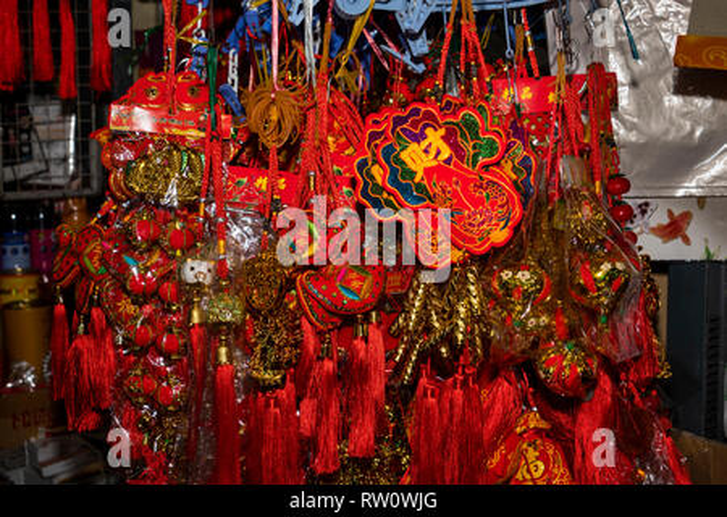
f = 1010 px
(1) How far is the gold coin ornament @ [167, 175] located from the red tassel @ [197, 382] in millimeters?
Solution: ~202 mm
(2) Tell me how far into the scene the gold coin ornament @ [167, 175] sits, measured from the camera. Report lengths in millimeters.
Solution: ~982 mm
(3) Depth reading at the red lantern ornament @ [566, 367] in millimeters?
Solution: ~922 mm
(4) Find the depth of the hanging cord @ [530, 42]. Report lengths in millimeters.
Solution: ~1072 mm
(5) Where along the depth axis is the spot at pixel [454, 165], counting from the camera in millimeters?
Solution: ~952 mm
